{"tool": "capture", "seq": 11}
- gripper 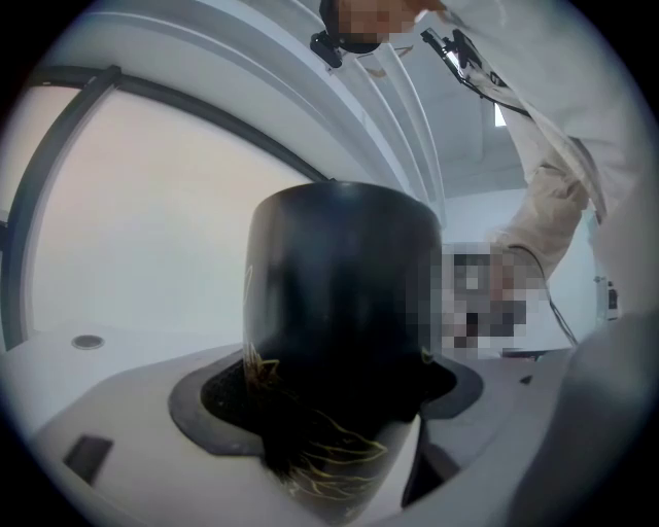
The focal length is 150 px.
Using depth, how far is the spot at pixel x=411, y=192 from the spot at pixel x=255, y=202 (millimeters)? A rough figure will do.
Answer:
1709mm.
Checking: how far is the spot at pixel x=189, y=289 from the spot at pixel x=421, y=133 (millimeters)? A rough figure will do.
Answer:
1741mm.
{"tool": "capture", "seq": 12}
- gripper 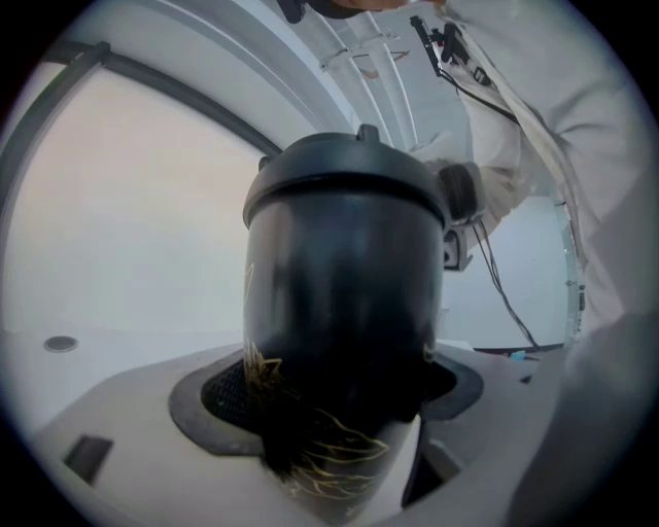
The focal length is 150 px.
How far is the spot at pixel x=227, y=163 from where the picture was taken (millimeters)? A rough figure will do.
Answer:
700mm.
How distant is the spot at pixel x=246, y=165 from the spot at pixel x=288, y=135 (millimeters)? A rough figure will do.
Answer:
343mm.
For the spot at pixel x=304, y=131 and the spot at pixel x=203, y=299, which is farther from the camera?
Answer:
The spot at pixel x=304, y=131.
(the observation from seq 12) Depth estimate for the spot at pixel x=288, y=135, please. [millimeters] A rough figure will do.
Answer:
839mm.
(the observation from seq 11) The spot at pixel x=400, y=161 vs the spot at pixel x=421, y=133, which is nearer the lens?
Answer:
The spot at pixel x=421, y=133.
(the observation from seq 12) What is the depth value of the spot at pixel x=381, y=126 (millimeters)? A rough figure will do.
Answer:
904mm.
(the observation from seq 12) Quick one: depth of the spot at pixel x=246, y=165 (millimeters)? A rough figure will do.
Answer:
809mm.
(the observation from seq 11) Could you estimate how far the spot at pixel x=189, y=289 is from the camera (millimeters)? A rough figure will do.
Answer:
554mm.
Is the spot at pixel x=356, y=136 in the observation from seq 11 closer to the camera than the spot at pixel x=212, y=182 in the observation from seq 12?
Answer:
No.
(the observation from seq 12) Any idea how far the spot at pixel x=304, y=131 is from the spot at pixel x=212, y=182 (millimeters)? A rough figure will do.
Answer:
638mm.
